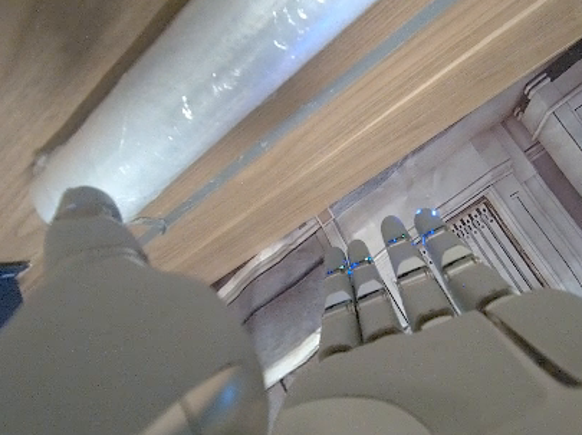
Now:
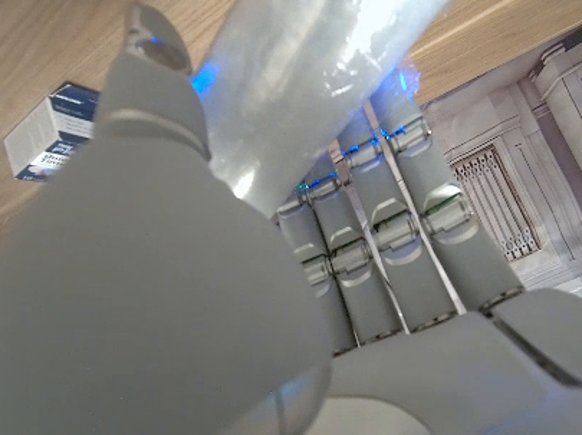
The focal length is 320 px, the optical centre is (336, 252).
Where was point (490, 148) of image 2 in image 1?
[482, 201]
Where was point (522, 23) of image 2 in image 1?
[499, 64]
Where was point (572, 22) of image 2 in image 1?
[554, 50]
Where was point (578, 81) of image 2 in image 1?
[572, 112]
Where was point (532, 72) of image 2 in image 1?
[516, 109]
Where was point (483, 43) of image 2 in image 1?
[456, 93]
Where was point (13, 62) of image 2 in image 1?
out of view
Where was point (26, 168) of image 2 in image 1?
out of view
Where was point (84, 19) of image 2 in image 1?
out of view
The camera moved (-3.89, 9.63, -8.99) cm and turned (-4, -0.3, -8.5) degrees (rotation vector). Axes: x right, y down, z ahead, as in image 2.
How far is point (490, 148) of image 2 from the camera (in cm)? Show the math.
Match in image 1: (482, 201)
Lens distortion: small, but non-square pixels can throw off triangulation
Estimated depth ≈ 55.4 cm
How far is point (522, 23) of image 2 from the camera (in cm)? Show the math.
Match in image 1: (499, 64)
Lens distortion: small, but non-square pixels can throw off triangulation
Estimated depth ≈ 43.0 cm
